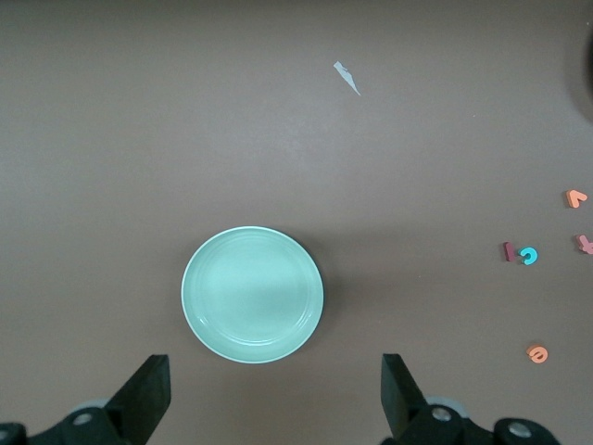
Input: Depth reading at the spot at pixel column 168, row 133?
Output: 0.499 m
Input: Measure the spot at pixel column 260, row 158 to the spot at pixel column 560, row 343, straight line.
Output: 0.518 m
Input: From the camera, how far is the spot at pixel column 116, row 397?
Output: 0.115 m
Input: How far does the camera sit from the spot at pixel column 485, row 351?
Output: 0.531 m
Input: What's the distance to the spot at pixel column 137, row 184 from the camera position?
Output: 0.508 m
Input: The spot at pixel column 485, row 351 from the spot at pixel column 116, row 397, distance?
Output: 0.551 m
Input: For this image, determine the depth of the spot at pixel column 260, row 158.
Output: 0.503 m
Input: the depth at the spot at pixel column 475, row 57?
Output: 0.486 m
